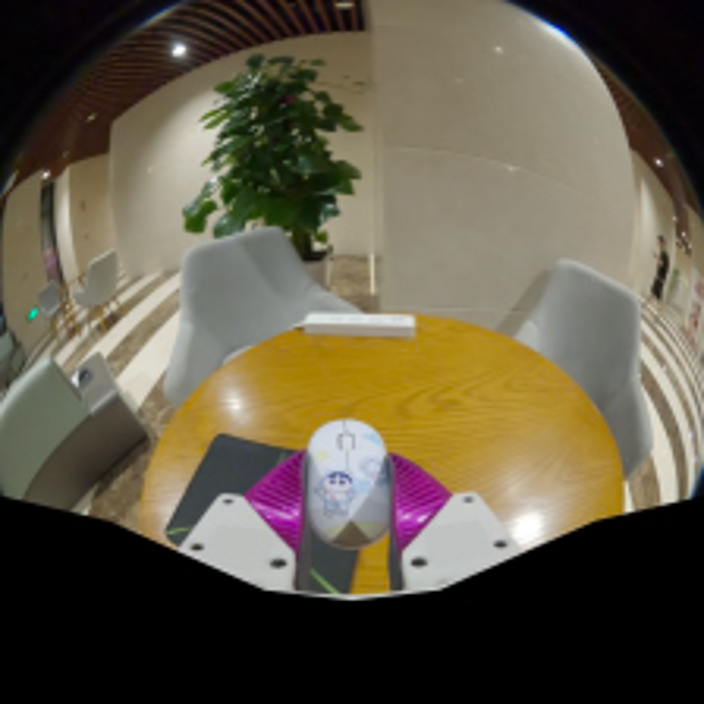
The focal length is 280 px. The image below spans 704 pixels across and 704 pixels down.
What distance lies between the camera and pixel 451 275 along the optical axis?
98.2 centimetres

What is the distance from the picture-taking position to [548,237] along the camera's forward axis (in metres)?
0.843

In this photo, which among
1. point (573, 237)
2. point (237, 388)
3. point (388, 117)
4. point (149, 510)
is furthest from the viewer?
point (573, 237)

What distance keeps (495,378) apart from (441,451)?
20.0 centimetres

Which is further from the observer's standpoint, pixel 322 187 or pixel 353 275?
pixel 353 275

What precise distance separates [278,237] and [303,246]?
69.3 centimetres

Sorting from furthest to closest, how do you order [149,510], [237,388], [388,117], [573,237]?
[573,237] > [388,117] > [237,388] > [149,510]

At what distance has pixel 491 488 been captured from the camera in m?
0.296

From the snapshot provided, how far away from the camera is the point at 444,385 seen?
461 millimetres

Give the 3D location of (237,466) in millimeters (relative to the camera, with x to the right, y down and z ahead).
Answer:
(-160, 161, 335)

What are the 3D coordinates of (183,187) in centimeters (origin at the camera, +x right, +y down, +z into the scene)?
(-238.9, -232.3, 279.5)

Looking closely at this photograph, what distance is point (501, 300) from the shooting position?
40.55 inches

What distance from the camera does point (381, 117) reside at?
65.1 cm

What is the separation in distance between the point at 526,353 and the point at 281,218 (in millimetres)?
1258

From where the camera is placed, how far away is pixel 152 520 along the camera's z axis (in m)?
0.243

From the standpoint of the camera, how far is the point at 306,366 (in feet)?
1.699

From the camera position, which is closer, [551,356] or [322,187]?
[551,356]

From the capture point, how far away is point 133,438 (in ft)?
3.539

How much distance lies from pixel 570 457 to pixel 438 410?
0.820 ft

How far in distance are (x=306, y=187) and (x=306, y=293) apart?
2.036 feet

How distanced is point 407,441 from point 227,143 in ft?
4.667

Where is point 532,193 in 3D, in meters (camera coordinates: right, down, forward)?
(0.694, -0.607, 0.747)

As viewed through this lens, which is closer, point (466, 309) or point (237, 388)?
point (237, 388)
